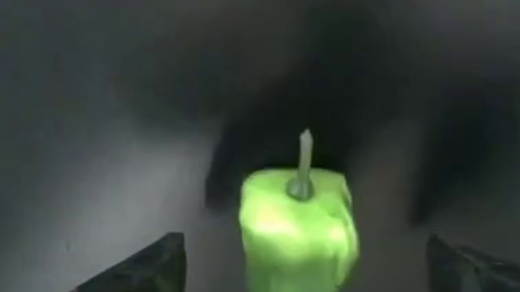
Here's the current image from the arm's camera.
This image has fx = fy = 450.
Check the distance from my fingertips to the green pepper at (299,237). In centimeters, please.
1.3 centimeters from the fingertips.
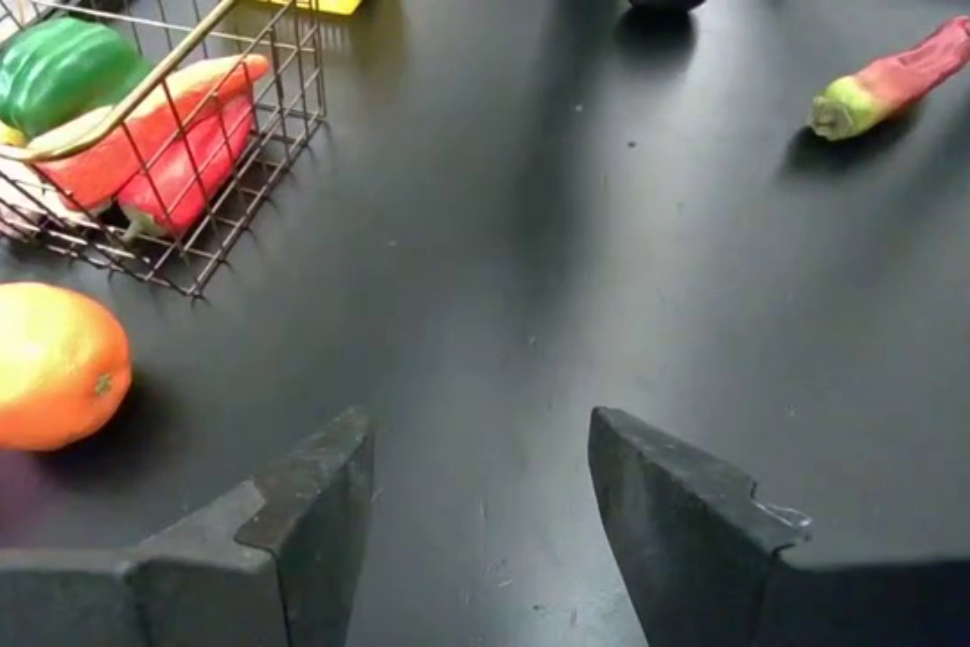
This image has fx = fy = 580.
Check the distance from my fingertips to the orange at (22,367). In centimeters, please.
19.9 centimeters from the fingertips.
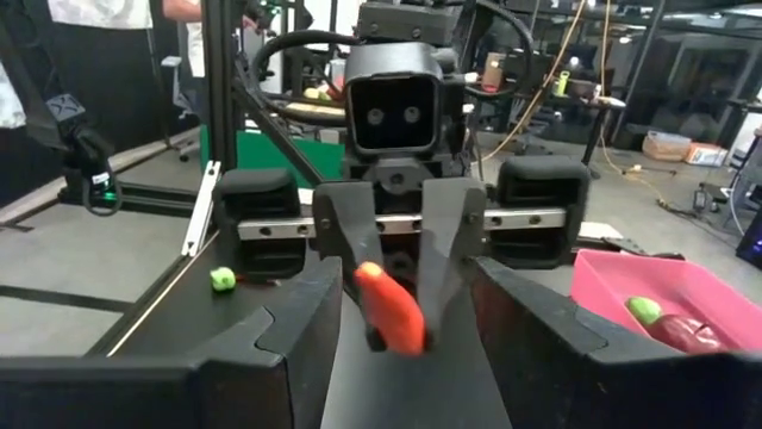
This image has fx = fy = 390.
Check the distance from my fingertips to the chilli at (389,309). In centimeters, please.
2.1 centimeters from the fingertips.
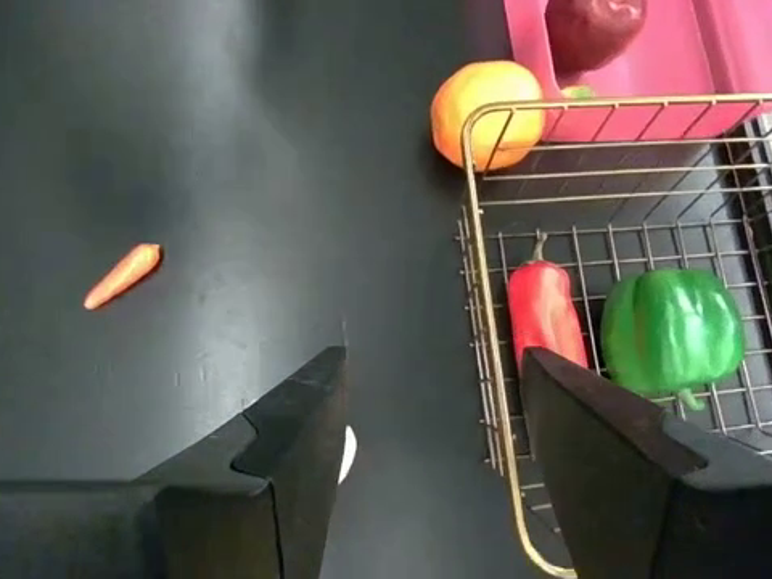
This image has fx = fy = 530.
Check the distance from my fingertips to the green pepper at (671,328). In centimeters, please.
24.4 centimeters from the fingertips.
